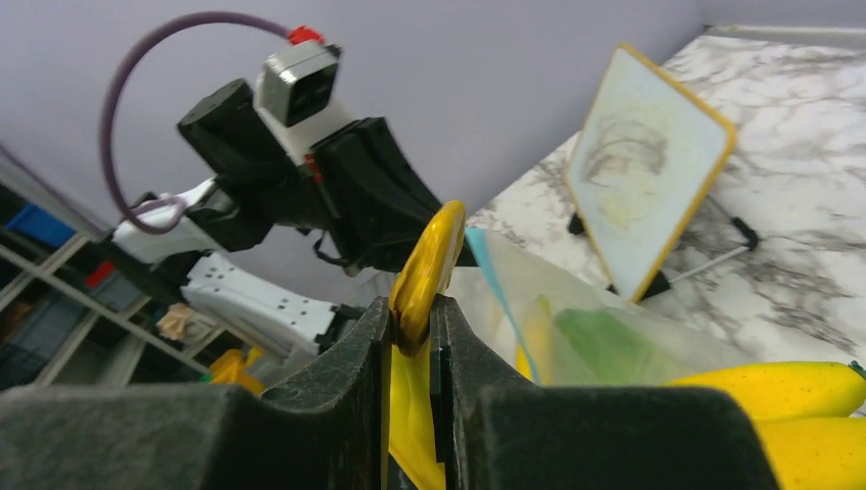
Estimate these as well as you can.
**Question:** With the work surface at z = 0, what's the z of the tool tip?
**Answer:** 347mm.

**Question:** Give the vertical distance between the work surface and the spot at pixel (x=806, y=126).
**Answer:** 0mm.

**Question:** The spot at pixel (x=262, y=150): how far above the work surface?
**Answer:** 388mm.

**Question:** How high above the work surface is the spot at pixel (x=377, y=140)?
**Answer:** 349mm.

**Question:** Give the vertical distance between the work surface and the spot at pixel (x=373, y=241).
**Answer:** 302mm.

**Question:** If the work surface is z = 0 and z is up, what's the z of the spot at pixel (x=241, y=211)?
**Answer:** 359mm.

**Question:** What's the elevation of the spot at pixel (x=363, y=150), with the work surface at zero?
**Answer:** 353mm.

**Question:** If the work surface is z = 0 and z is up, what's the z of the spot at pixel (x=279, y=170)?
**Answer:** 368mm.

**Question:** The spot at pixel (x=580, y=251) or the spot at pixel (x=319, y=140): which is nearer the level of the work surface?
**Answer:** The spot at pixel (x=580, y=251).

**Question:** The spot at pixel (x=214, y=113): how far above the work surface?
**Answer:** 428mm.

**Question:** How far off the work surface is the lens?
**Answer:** 429mm.

